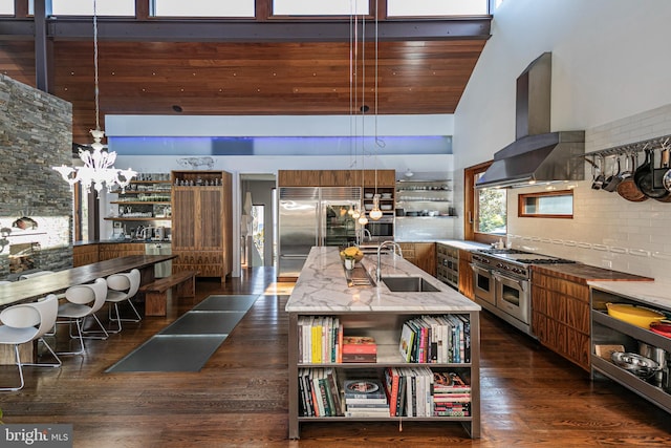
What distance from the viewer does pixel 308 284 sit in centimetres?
300

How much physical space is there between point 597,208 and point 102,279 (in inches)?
217

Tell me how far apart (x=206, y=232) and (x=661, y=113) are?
7273mm

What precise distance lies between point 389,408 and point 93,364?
2.96 meters

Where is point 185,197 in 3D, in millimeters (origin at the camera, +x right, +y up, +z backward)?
(-3176, 553, -7652)

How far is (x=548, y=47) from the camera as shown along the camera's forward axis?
4602mm

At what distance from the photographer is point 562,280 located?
3.51 meters

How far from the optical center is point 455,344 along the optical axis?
2387 mm

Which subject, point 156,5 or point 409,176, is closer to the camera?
point 156,5

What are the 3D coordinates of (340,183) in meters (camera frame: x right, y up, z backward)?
(0.10, 0.87, -7.68)

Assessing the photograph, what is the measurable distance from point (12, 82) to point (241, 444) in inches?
225

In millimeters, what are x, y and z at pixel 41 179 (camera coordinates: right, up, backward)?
(-4472, 670, -5512)

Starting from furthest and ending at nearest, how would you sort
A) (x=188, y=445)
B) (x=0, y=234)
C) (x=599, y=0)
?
(x=0, y=234) > (x=599, y=0) > (x=188, y=445)

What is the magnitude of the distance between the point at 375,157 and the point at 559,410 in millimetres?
6270

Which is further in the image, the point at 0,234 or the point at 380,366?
the point at 0,234

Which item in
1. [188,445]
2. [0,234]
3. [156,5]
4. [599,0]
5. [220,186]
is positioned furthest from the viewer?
[220,186]

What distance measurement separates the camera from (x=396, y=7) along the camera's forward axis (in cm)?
602

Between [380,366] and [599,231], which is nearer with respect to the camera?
[380,366]

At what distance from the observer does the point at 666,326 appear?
253cm

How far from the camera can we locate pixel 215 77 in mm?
6832

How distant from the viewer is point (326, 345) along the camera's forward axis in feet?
7.88

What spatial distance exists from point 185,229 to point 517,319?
6404mm

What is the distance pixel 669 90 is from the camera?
9.80ft
